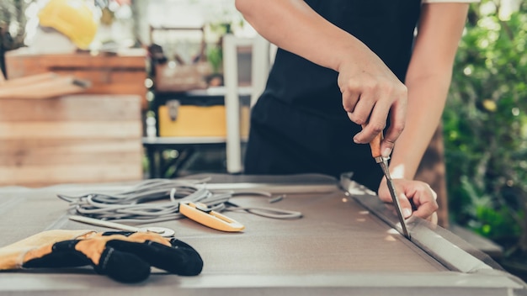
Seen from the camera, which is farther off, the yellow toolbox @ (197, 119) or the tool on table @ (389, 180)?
The yellow toolbox is the farther one.
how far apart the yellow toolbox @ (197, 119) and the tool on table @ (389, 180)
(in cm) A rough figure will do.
Roughly 196cm in a straight line.
